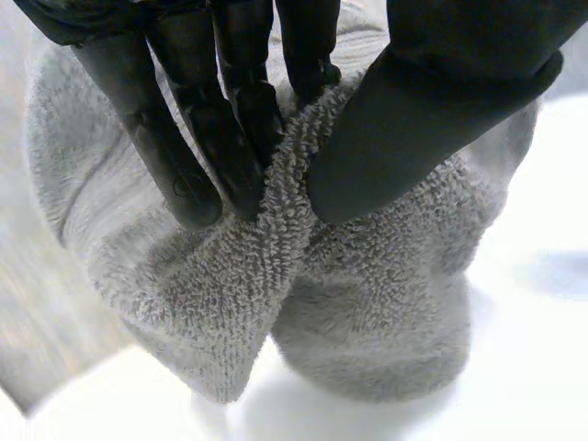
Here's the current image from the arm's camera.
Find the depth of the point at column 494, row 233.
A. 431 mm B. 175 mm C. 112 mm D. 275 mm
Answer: A
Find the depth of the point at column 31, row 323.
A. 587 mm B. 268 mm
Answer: A
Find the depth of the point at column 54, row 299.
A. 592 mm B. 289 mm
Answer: A
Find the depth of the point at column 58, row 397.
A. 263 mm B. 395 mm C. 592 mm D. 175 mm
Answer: C
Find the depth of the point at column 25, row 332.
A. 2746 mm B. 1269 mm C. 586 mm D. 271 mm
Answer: C
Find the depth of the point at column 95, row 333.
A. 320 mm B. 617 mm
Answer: B
